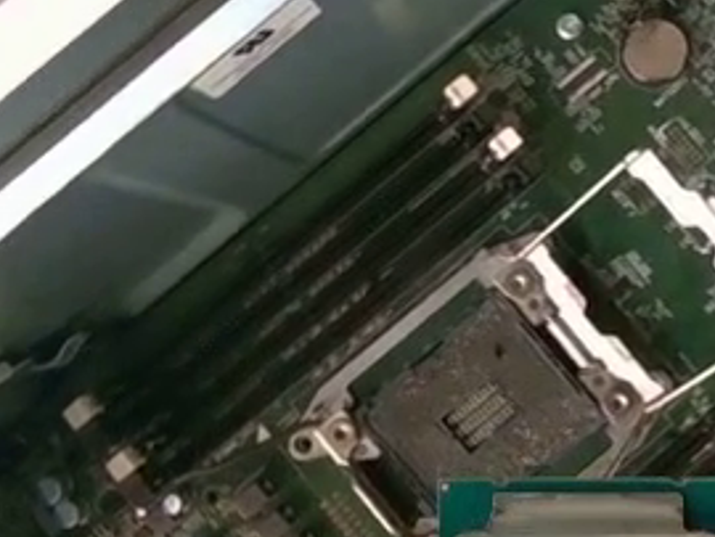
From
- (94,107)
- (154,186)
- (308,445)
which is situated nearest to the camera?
(94,107)

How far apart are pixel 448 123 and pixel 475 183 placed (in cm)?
2.0

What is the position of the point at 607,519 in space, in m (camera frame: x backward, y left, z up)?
(-0.158, -0.038, -0.038)

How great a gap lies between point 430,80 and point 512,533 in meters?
0.19

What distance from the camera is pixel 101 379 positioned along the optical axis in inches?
13.36

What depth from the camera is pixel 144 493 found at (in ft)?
1.07

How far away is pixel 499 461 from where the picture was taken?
0.32m

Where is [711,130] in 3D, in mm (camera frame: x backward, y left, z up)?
(-311, -109, 42)

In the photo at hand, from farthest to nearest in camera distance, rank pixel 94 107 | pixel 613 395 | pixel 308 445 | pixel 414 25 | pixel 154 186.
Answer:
pixel 308 445
pixel 613 395
pixel 414 25
pixel 154 186
pixel 94 107

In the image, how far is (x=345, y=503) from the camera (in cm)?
32.9

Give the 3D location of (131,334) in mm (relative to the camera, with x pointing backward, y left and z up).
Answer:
(-342, 69, -20)

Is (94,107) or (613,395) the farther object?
(613,395)

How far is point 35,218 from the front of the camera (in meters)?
0.23

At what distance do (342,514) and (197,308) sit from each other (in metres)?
0.08

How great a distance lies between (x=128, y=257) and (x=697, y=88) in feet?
0.57

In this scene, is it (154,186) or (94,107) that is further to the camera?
(154,186)

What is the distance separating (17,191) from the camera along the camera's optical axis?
0.19m

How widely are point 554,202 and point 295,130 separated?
84 mm

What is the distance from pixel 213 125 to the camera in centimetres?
24.8

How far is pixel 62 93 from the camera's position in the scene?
18.7 centimetres

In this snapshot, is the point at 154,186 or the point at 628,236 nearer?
the point at 154,186

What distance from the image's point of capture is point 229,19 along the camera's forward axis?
0.18 meters

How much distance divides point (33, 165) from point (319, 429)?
0.16 meters
